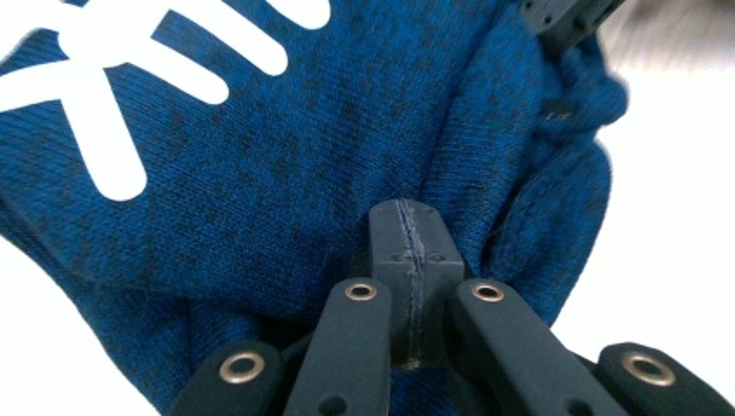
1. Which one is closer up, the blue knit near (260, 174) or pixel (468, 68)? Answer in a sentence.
In this photo, of the blue knit near (260, 174) and pixel (468, 68), the one closer to the camera is the blue knit near (260, 174).
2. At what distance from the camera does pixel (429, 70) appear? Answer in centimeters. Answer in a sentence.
Relative to the camera, pixel (429, 70) sits at a depth of 15.0 centimeters.
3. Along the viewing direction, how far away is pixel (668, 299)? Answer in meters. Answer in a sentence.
From where the picture was taken, pixel (668, 299) is about 0.132 meters away.
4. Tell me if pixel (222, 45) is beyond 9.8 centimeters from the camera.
yes
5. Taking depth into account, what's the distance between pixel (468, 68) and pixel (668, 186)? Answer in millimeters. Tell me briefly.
The distance of pixel (468, 68) from pixel (668, 186) is about 94 millimeters.
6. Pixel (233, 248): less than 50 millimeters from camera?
no
